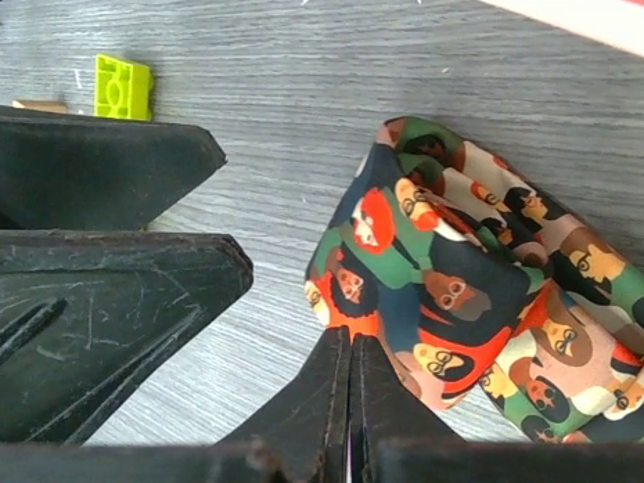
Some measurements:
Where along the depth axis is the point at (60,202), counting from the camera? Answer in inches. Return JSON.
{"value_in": 7.0}
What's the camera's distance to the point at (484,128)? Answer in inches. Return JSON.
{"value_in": 7.2}
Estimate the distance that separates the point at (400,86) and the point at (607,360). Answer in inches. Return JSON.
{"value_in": 4.3}
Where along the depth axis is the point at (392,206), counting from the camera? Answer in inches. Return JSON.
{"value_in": 6.0}
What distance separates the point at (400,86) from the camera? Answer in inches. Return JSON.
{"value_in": 7.9}
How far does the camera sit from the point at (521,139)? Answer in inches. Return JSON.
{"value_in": 6.9}
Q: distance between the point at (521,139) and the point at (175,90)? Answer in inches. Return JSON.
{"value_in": 6.8}
